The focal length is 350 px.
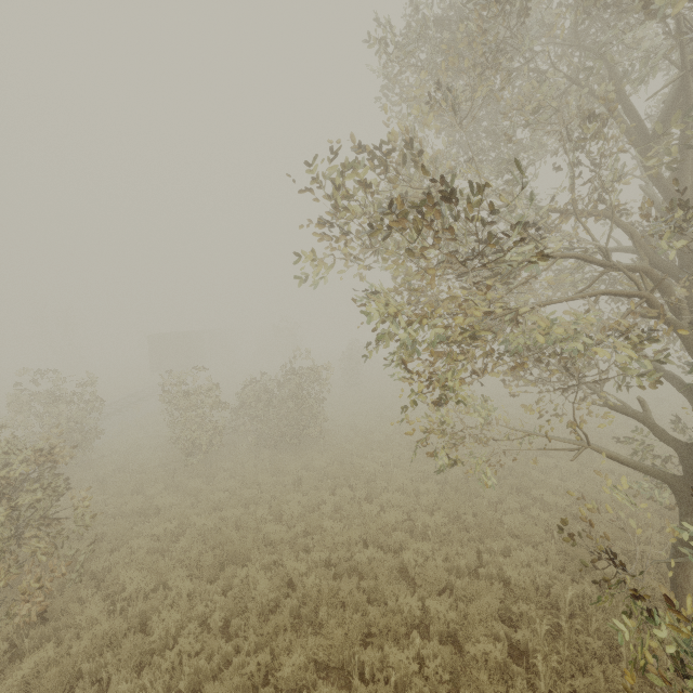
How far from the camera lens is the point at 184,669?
231 inches

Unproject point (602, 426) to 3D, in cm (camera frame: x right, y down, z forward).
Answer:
(363, 113, 491)

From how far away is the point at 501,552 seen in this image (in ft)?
29.0

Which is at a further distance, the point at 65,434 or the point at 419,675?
the point at 65,434

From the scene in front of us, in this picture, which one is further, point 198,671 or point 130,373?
point 130,373

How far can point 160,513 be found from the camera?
1091cm

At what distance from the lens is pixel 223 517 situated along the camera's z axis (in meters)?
10.4

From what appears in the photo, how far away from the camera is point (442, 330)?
4117 millimetres

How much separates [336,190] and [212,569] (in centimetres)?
893

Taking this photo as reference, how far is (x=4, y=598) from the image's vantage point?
7711 millimetres

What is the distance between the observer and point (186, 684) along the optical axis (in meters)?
5.79

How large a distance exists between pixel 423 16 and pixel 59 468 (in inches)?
714

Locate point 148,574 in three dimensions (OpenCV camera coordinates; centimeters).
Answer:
(-462, 532, 809)

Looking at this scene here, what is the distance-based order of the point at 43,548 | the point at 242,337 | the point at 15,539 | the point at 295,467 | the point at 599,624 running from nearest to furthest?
1. the point at 599,624
2. the point at 43,548
3. the point at 15,539
4. the point at 295,467
5. the point at 242,337

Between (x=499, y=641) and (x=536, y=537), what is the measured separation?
10.8 feet

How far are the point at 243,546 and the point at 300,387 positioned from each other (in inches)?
313

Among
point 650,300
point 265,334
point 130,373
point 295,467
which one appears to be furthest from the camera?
point 265,334

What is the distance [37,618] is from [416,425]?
608 inches

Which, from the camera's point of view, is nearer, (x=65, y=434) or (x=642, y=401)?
(x=642, y=401)

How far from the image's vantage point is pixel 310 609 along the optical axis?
23.4 ft

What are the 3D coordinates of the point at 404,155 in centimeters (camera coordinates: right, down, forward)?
(77, -255, 463)

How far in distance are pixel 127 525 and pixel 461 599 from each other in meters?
9.21

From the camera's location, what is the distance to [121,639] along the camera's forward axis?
21.8 ft
